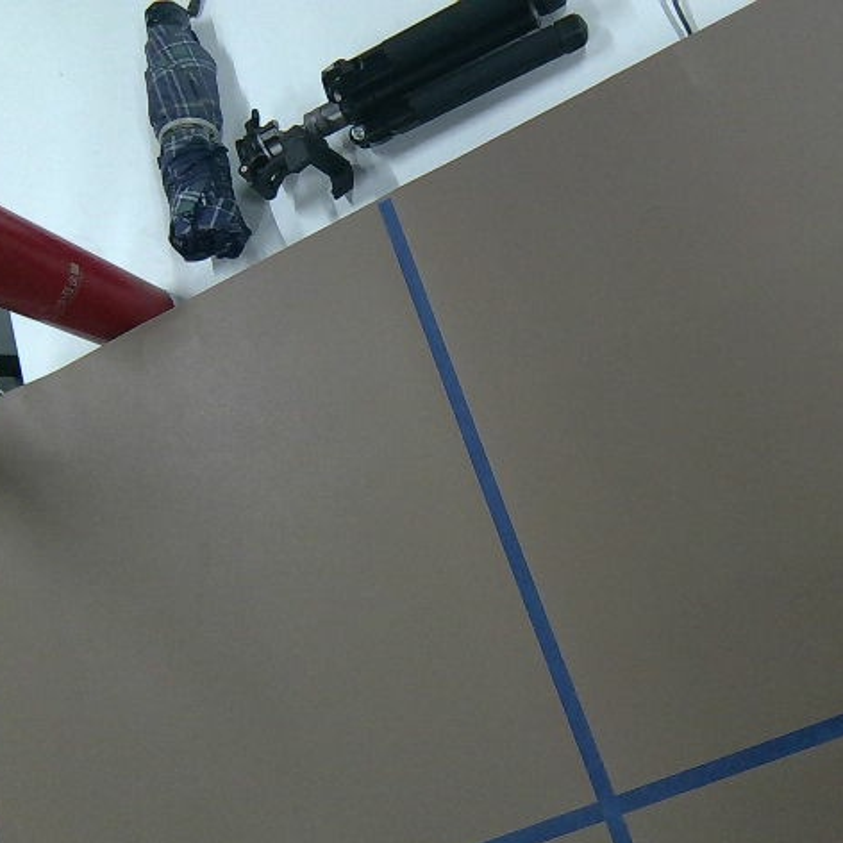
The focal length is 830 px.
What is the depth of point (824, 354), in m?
0.462
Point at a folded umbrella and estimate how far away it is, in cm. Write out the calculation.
Pixel: (199, 134)
Opposite edges: (156, 137), (221, 123)
Size in the image = sqrt((221 - 156)^2 + (137 - 123)^2) = 66 px
Actual size: about 5.3 cm
Distance = focal length * actual size / size in the image = 830 * 5.3 / 66 = 66.7 cm
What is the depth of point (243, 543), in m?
0.541
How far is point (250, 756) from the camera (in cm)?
51.3
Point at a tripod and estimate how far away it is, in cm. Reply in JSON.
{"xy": [431, 74], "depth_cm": 63.7}
